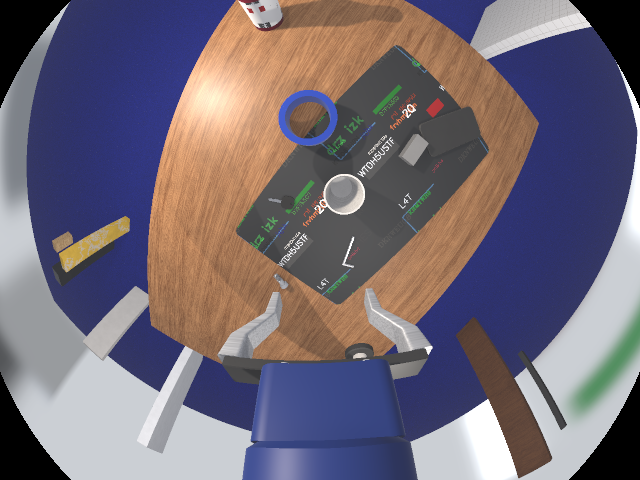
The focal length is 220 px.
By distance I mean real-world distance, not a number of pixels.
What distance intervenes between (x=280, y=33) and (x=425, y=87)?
309 mm

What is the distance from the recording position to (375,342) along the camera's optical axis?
1.931 ft

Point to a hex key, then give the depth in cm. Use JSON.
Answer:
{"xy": [348, 253], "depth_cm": 46.2}

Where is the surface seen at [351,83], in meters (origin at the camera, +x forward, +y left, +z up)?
(0.327, -0.059, 0.294)

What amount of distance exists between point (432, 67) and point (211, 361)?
8.190ft

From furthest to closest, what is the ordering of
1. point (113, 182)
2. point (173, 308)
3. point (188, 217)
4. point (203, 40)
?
1. point (113, 182)
2. point (203, 40)
3. point (173, 308)
4. point (188, 217)

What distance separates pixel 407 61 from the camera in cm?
29.7

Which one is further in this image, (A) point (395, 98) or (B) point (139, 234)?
(B) point (139, 234)

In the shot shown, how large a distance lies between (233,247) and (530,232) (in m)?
1.929

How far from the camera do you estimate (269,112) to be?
1.161 feet

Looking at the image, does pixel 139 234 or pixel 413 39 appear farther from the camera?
pixel 139 234

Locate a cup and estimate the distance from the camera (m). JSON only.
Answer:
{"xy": [344, 194], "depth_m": 0.411}

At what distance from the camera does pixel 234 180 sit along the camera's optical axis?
40.9 cm

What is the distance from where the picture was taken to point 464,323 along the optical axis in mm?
1439

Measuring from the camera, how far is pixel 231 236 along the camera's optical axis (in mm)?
460

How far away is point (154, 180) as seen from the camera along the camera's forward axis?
40.64 inches

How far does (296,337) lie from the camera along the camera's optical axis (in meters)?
0.584

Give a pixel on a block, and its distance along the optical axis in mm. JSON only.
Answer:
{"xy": [413, 149], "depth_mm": 351}

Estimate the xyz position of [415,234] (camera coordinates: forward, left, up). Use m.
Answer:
(0.445, -0.211, 0.012)

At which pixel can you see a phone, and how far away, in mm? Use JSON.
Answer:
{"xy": [449, 131], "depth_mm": 343}

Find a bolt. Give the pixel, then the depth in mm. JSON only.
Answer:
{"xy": [281, 281], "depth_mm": 487}

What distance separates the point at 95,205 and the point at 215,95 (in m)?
1.849
